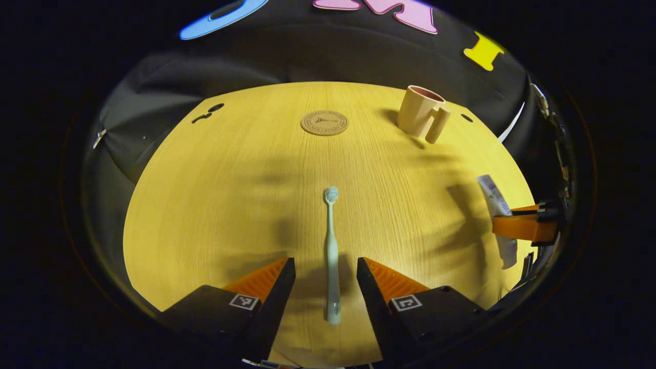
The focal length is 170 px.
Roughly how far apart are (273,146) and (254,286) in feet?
0.755

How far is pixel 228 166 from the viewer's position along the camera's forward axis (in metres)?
0.226

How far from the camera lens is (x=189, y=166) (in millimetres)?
223

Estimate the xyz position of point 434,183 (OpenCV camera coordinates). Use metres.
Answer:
(0.167, -0.008, 0.216)

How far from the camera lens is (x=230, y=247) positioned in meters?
0.157

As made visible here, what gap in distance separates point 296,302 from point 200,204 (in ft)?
0.634

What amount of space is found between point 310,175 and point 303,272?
13.8 cm

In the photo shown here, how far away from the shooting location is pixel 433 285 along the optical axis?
0.131 m

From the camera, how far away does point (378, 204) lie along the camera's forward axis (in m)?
0.196

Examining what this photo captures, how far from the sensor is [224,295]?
0.062 metres

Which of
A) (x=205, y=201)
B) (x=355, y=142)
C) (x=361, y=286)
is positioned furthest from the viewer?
(x=355, y=142)

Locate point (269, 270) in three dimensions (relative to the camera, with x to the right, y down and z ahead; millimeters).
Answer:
(-48, 78, 115)

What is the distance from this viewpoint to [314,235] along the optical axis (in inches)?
6.77

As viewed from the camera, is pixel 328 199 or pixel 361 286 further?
pixel 328 199

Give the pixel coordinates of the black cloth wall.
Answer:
(318, 56)

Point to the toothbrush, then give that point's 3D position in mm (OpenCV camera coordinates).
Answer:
(331, 250), at (5, 74, 158)

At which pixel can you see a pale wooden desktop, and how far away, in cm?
(230, 194), 19.8 cm

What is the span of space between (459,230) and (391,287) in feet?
0.551

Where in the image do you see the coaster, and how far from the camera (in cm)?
[324, 123], 29.0 cm

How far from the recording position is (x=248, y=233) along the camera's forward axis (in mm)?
168

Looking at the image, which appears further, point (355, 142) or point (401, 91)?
point (401, 91)
